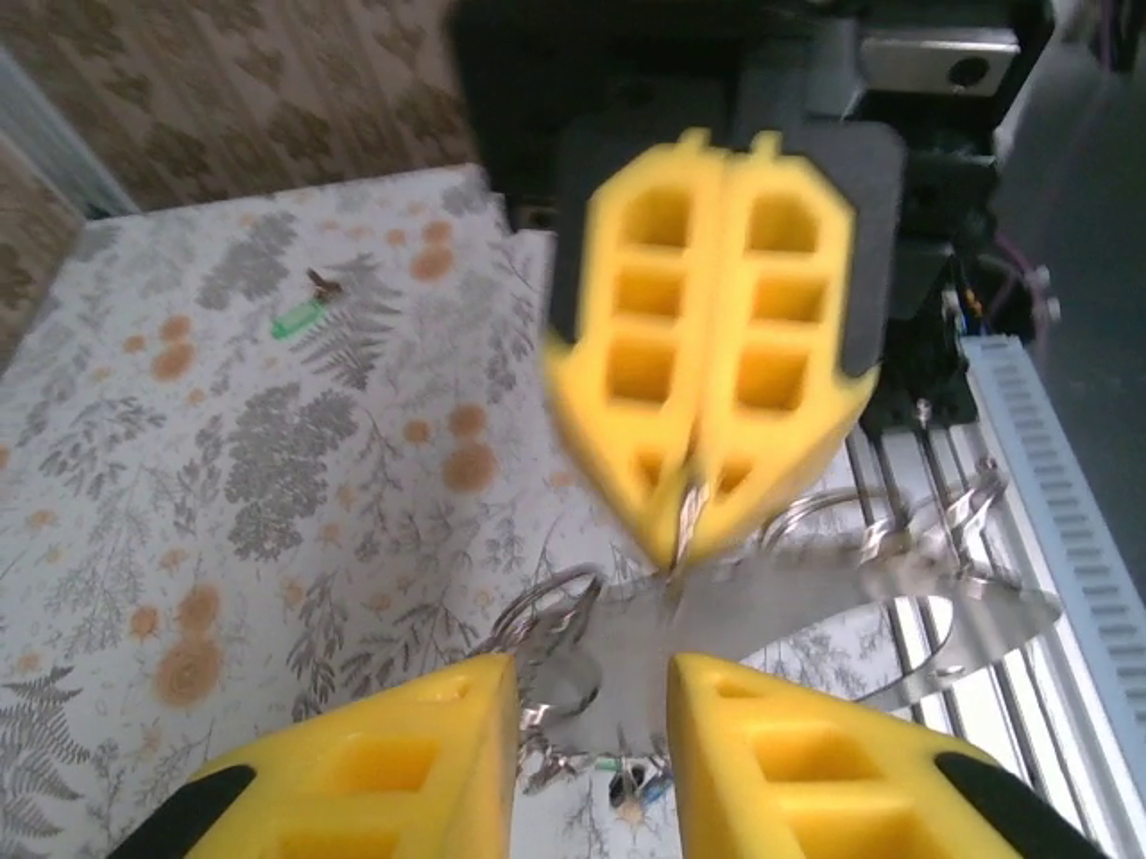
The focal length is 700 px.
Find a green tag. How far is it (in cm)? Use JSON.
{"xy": [308, 312], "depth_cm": 60.5}
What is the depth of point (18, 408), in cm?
59.9
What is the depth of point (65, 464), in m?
0.555
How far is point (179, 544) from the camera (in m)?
0.495
